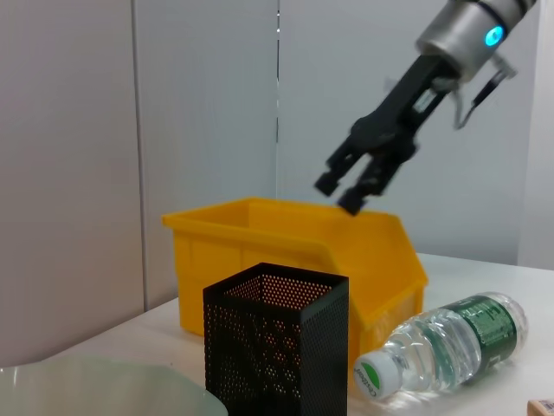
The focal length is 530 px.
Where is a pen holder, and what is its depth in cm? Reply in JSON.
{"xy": [275, 320], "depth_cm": 30.5}
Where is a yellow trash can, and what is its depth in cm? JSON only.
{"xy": [220, 240], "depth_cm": 46.6}
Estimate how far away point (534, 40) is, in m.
0.744
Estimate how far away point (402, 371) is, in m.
0.379
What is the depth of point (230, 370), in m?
0.329
